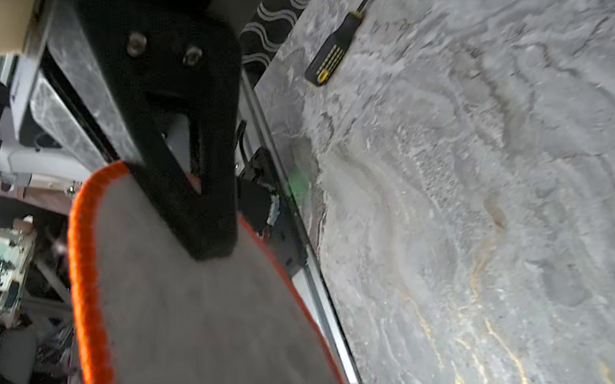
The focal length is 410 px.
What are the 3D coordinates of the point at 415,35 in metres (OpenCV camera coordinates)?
(0.102, -0.148, 0.449)

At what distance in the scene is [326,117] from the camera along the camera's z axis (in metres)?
0.528

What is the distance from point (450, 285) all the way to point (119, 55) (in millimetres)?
308

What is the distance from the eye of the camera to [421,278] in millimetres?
374

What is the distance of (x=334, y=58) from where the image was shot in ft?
1.724

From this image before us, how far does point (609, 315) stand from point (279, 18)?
0.565 meters

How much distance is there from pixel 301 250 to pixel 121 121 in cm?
40.0

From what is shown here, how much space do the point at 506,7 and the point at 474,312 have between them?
23.0cm

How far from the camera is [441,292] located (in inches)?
14.07

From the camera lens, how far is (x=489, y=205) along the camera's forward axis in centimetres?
34.8

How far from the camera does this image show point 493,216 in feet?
1.126

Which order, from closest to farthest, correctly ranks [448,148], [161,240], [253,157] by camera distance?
[161,240] < [448,148] < [253,157]

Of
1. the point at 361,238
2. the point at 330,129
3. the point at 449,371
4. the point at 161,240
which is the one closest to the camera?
the point at 161,240

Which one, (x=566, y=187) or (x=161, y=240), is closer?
(x=161, y=240)

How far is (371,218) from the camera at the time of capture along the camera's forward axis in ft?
1.415

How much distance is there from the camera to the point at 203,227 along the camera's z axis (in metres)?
0.105

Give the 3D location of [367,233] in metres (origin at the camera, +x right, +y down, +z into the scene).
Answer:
(0.053, 0.037, 0.430)

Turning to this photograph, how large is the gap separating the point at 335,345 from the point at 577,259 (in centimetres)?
20.9

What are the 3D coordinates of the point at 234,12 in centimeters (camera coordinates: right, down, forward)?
(-2.7, -6.0, 14.4)

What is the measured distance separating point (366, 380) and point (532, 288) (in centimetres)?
15.1

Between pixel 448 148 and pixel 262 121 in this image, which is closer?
pixel 448 148

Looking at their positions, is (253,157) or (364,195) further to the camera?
(253,157)

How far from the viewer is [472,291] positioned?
340mm
